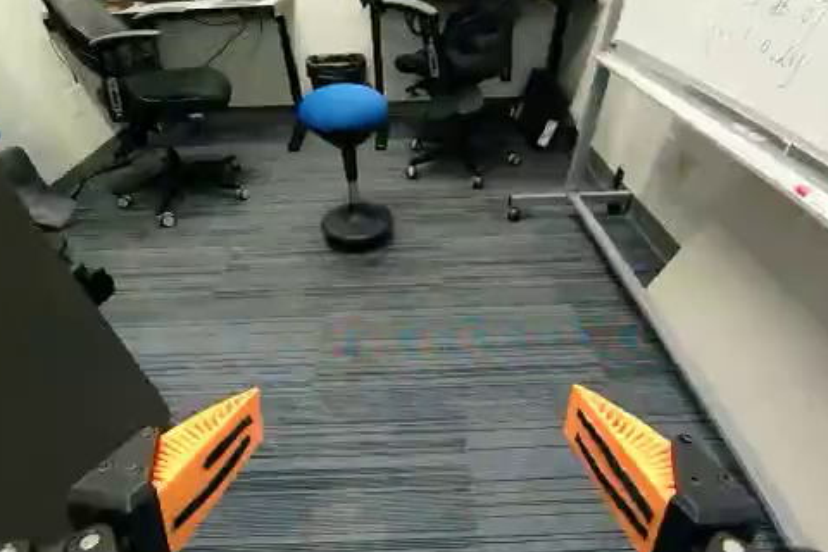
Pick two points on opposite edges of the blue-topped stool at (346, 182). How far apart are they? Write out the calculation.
Real size: about 61.6 cm
Opposite edges: (342, 83), (349, 250)
Size in pixels = sqrt((349 - 342)^2 + (250 - 83)^2) = 167 px
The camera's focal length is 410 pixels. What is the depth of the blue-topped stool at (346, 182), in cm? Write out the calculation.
Depth = focal length * real size / size in pixels = 410 * 61.6 / 167 = 151.2 cm
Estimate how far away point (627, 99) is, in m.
1.89
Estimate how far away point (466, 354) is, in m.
1.34
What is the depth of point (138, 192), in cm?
223.3
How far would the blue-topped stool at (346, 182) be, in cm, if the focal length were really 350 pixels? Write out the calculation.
Depth = focal length * real size / size in pixels = 350 * 61.6 / 167 = 129.1 cm
